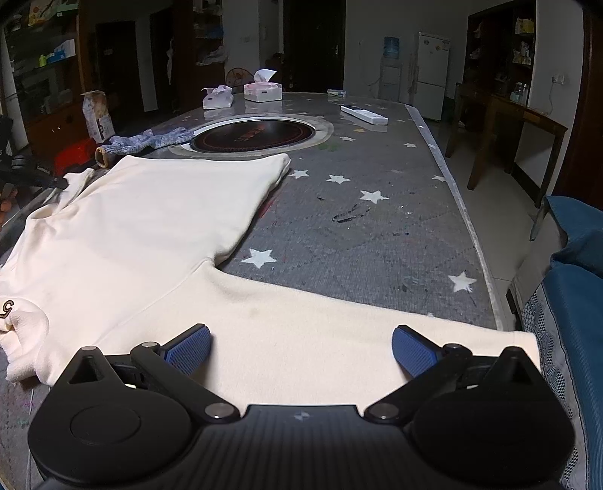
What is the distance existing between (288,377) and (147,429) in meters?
0.086

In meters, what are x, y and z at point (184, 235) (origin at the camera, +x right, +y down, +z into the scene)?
(-0.099, -0.021, 0.223)

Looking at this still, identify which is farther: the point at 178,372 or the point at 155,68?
the point at 155,68

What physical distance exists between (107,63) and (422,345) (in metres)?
5.256

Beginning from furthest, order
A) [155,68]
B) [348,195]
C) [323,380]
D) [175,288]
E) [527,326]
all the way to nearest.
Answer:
[155,68] → [527,326] → [348,195] → [175,288] → [323,380]

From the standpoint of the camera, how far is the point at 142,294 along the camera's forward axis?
17.0 centimetres

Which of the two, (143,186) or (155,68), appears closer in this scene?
(143,186)

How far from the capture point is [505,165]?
227.8 cm

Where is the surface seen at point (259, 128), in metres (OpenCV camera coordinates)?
(-0.085, -0.265, 0.517)

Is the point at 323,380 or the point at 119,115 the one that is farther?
the point at 119,115

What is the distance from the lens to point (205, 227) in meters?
0.231

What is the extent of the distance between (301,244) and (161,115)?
188.84 inches

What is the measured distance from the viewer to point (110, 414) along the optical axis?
4.5cm

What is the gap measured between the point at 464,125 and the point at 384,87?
1442 mm

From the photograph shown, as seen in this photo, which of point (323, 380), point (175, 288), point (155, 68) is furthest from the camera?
point (155, 68)

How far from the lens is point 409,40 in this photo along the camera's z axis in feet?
10.482

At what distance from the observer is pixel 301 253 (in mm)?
216

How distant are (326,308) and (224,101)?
78.6 cm

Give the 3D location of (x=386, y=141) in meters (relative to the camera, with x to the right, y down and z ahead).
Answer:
(0.150, -0.208, 0.446)

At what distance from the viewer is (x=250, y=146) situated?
0.432 metres

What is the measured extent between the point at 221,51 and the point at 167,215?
14.437 ft

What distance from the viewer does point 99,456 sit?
0.032 meters

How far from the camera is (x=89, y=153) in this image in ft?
4.755
